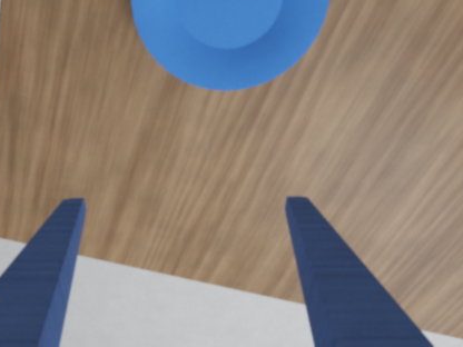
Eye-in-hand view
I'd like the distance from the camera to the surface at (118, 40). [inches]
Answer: 14.1 inches
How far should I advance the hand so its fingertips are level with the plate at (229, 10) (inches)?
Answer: 9.1 inches
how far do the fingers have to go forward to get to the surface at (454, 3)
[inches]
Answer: 9.2 inches
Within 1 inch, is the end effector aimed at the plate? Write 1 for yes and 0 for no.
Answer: 0
